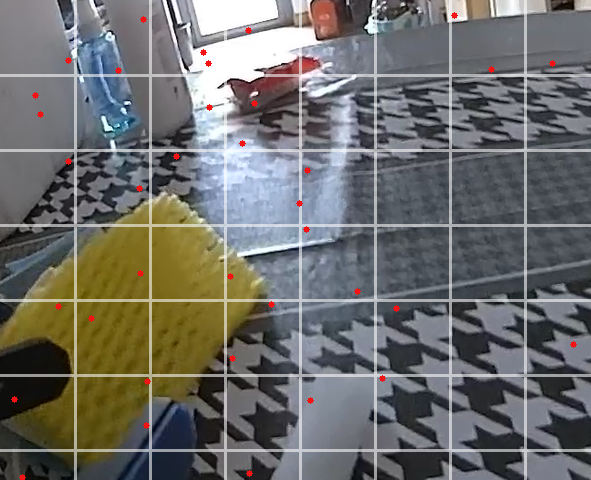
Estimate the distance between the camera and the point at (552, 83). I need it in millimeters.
The point at (552, 83) is at a depth of 360 millimetres.

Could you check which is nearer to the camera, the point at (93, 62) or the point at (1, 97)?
Measured from the camera, the closer of the point at (93, 62) and the point at (1, 97) is the point at (1, 97).

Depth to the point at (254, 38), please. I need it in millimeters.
The point at (254, 38) has a depth from the camera of 3668 millimetres.

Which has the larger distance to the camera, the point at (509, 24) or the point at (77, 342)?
Comparing the point at (77, 342) and the point at (509, 24), the more distant object is the point at (509, 24).

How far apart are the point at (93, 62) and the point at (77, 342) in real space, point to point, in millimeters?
A straight line from the point at (93, 62) to the point at (77, 342) would be 330 millimetres long.

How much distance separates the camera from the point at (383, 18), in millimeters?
Along the camera's viewing axis, the point at (383, 18) is 2456 millimetres out.

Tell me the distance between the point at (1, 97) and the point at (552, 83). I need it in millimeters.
The actual distance between the point at (1, 97) and the point at (552, 83) is close to 400 millimetres.

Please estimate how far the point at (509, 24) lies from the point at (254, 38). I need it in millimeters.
The 3D distance between the point at (509, 24) and the point at (254, 38) comes to 3412 millimetres.

